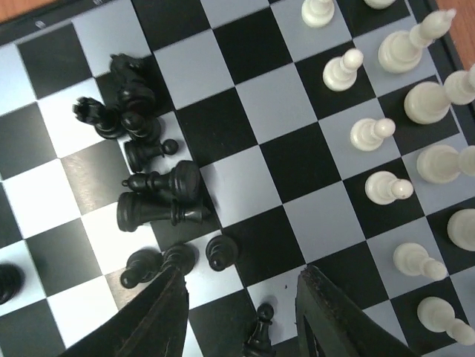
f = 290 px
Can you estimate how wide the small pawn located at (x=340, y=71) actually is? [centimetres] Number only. 1.5
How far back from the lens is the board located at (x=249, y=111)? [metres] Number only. 0.144
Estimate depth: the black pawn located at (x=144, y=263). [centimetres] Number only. 13.6
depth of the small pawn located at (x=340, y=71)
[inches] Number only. 5.3
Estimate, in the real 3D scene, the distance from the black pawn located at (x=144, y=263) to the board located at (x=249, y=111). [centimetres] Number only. 8.9
